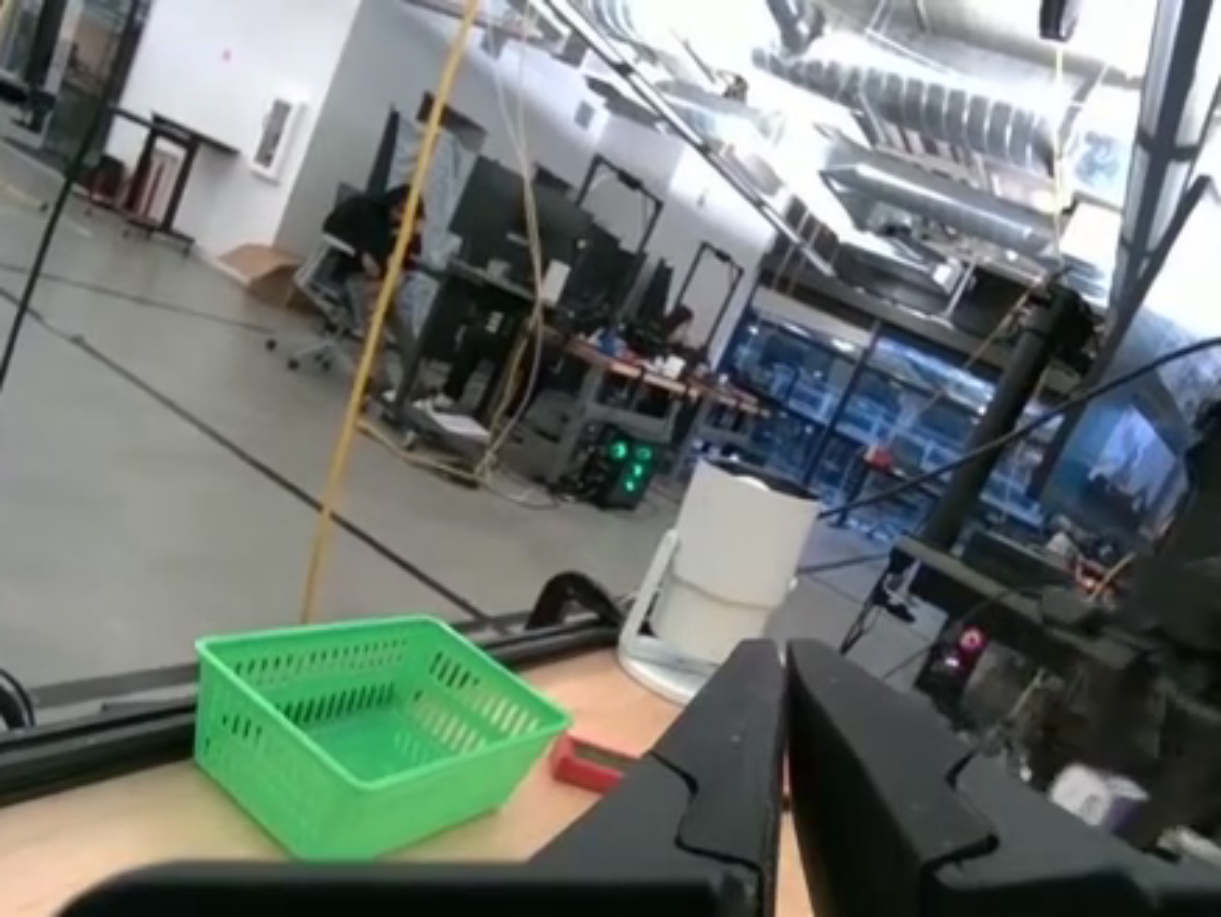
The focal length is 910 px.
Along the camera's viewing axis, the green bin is 0.470 m out.
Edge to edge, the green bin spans 0.169 m.
